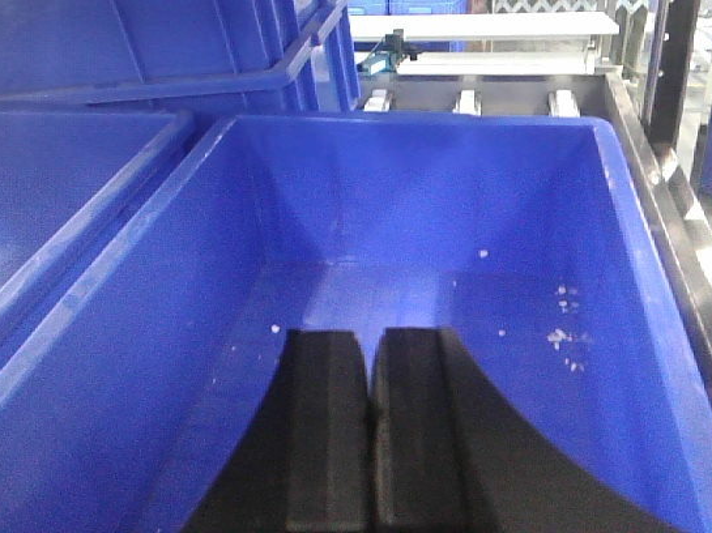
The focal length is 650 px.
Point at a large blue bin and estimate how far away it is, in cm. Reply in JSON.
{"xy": [497, 229], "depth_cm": 60.7}
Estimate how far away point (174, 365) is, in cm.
48.8
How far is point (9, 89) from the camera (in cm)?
66.4
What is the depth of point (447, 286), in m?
0.622
